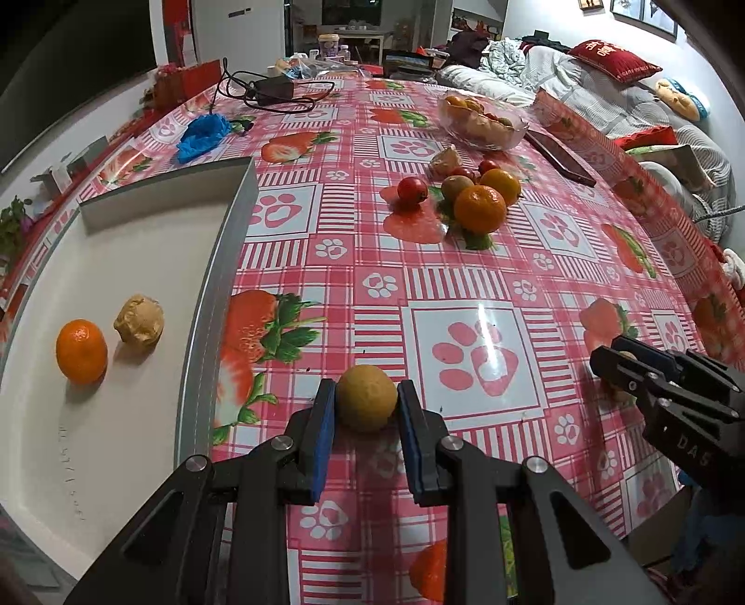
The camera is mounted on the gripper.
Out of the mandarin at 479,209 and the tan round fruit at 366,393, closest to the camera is the tan round fruit.
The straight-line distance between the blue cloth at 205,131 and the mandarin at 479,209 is 13.6 inches.
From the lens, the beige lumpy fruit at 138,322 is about 4.4 inches away.
